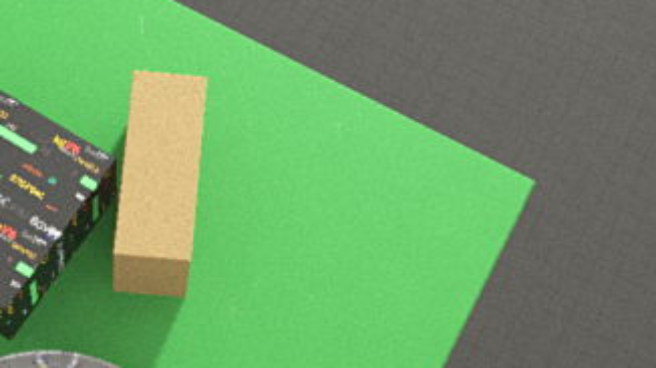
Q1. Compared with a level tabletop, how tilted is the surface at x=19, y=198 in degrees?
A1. 0

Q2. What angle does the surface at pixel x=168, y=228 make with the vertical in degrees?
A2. 90

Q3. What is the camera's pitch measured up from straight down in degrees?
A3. 27

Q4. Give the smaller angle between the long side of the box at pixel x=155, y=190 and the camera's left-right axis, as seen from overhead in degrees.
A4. 88

